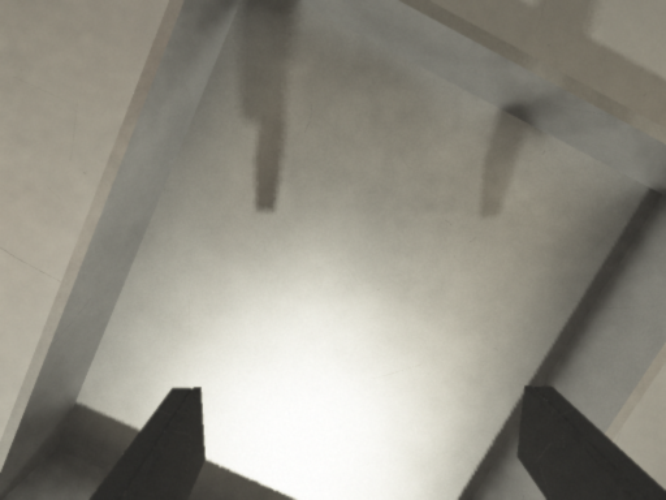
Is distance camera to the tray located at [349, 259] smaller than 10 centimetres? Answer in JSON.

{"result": false}

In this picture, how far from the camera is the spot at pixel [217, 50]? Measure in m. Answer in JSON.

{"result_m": 0.158}

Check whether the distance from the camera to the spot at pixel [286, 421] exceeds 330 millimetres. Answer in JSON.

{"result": false}

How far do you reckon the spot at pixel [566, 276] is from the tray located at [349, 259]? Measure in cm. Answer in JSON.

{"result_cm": 9.9}

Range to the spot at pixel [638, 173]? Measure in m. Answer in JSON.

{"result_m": 0.159}

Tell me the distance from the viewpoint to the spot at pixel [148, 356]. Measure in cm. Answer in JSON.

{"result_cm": 18.2}

